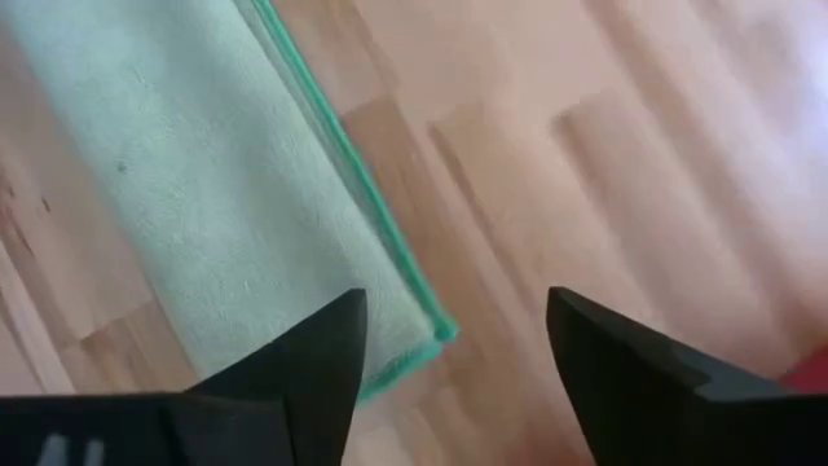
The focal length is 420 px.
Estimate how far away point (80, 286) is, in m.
0.171
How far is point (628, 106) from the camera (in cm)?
18.4
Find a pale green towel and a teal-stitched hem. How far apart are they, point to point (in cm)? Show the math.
Pale green towel: pixel (190, 108), depth ≈ 17.8 cm
Teal-stitched hem: pixel (415, 357), depth ≈ 17.2 cm
Offset in the image plane ≈ 14.2 cm
Depth offset = 17.8 - 17.2 = 0.6 cm
Straight-line distance = √(offset in the image plane² + depth offset²) = √(14.2² + 0.6²) = 14.2 cm
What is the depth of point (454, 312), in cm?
17.4
